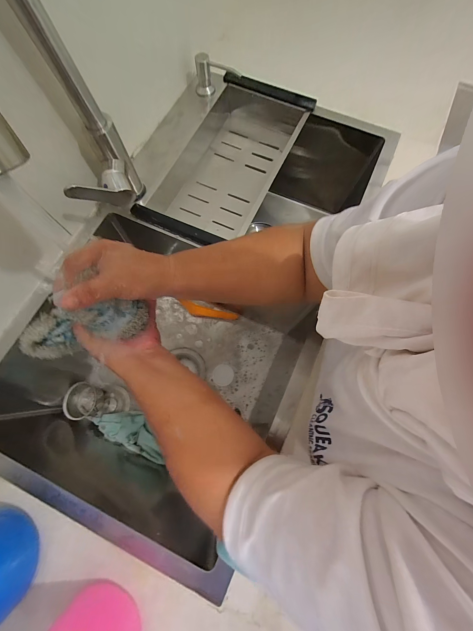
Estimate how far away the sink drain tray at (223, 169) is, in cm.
49.0
